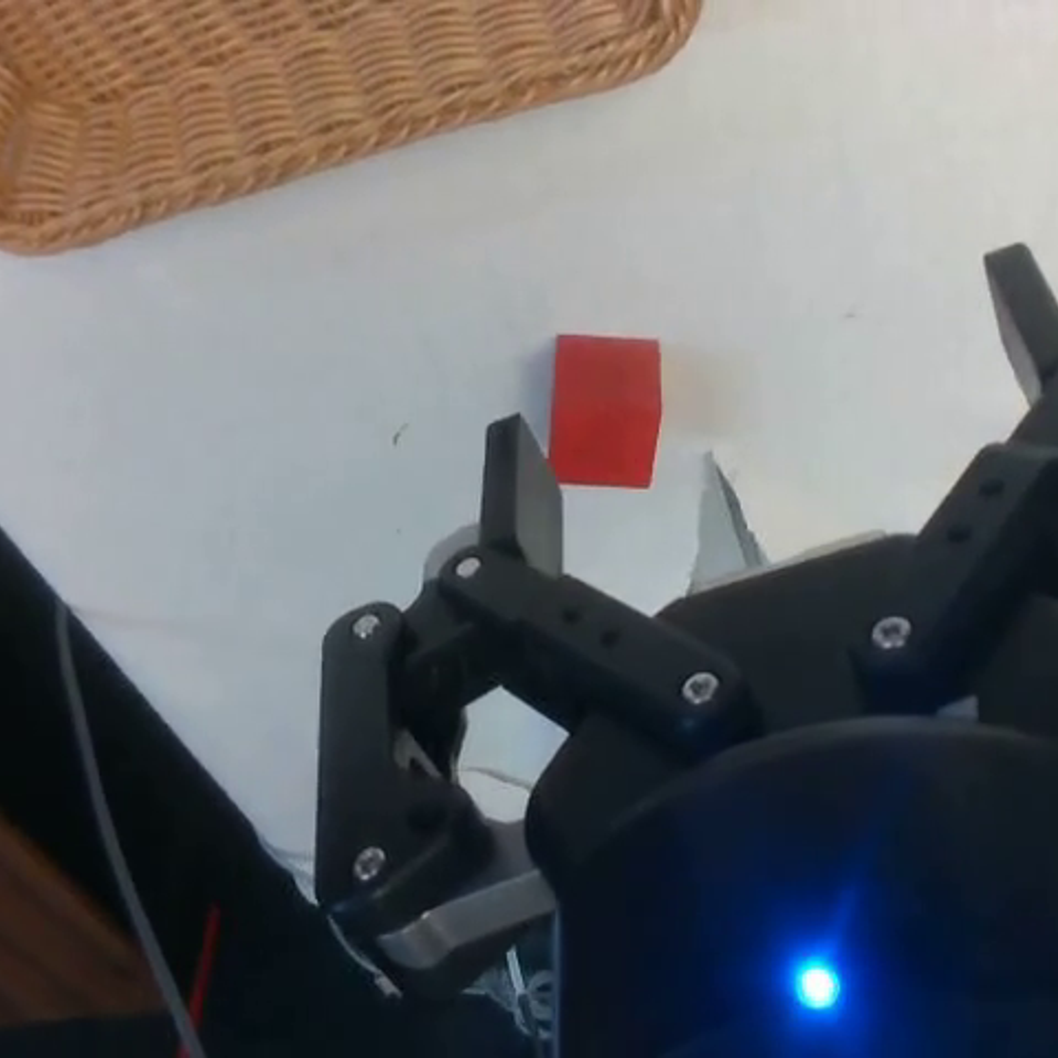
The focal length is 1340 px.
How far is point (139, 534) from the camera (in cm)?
71.9
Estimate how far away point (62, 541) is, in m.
0.724
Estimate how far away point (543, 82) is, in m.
0.468
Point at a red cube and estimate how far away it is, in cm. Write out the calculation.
Location: (607, 408)
Opposite edges: (601, 485), (611, 338)
Span in pixels = √((611 − 601)² + (485 − 338)²) = 147 px
Actual span ≈ 6.8 cm
Depth = focal length × actual span ÷ span in pixels = 1340 × 6.8 ÷ 147 = 62.0 cm
